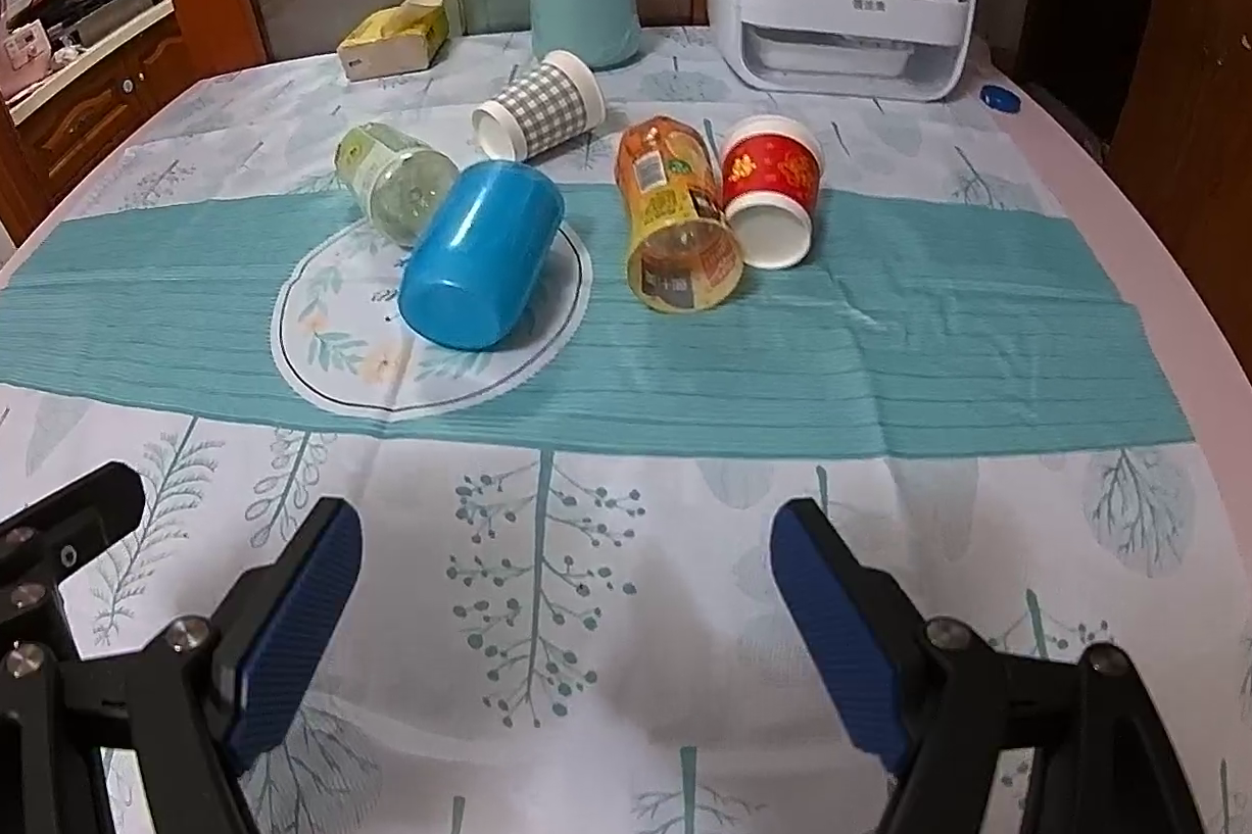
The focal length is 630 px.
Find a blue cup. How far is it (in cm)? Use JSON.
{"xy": [475, 262], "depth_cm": 31.0}
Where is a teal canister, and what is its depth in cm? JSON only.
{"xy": [583, 8], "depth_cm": 55.0}
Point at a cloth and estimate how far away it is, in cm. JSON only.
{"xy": [566, 686], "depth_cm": 21.2}
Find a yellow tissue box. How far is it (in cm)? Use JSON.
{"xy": [401, 36], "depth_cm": 61.3}
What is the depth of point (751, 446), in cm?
28.2
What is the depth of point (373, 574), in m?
0.249
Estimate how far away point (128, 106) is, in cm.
134.3
